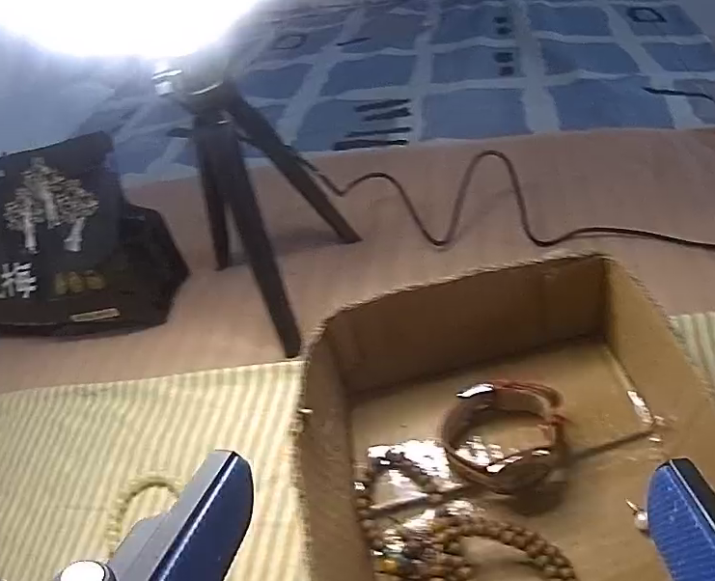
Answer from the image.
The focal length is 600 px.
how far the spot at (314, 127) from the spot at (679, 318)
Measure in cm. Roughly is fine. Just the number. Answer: 46
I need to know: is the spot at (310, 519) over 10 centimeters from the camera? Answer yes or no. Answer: Yes.
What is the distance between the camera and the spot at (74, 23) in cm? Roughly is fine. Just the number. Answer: 28
